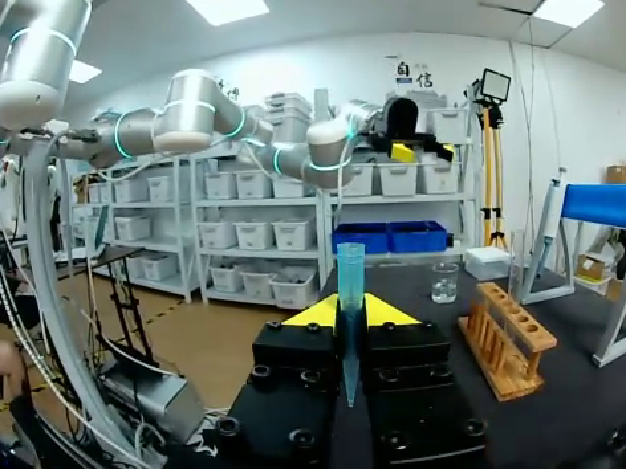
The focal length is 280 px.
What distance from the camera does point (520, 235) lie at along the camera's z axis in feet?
1.00

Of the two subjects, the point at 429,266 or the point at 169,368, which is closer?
the point at 429,266

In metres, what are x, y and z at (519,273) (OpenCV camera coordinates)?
(0.283, 0.066, 0.312)

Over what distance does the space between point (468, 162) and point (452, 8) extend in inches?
56.98

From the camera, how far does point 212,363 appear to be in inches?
61.20

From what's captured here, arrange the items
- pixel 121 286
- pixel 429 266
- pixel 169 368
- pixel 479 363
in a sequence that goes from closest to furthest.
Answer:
1. pixel 479 363
2. pixel 429 266
3. pixel 169 368
4. pixel 121 286

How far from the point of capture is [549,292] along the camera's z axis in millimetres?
468

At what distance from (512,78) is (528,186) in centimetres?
115.5

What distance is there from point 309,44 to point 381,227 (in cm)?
199.9

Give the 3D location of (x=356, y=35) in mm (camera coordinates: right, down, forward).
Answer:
(379, -2007, 2286)

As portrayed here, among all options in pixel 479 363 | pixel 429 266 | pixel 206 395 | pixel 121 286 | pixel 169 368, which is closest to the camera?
pixel 479 363

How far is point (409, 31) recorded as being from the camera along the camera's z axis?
7.035ft

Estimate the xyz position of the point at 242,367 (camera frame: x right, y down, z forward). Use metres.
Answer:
(-0.450, 0.817, 1.538)

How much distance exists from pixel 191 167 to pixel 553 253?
148.37 inches

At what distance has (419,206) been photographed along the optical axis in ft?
7.96

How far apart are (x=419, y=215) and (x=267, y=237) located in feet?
4.51

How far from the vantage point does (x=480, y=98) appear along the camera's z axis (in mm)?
1485

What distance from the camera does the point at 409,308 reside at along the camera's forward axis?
23.52 inches

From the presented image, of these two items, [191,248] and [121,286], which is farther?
[191,248]

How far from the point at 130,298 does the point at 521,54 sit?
13.148ft

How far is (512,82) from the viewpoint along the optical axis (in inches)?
78.71

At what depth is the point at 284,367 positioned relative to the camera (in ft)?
0.28

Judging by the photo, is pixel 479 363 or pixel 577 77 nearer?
pixel 479 363
